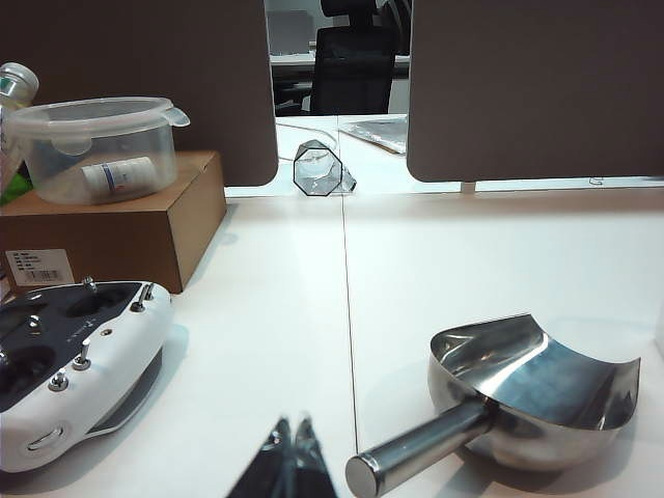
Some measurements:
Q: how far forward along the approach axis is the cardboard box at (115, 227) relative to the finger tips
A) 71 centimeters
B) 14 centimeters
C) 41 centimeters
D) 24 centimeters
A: D
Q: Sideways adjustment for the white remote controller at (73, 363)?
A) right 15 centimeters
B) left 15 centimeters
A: B
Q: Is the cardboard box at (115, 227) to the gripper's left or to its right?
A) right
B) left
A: B
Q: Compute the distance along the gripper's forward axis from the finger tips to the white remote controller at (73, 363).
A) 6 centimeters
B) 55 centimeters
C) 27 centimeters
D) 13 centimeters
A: A
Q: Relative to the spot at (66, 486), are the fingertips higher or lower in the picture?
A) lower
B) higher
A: B
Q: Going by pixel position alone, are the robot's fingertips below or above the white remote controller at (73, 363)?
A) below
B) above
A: A
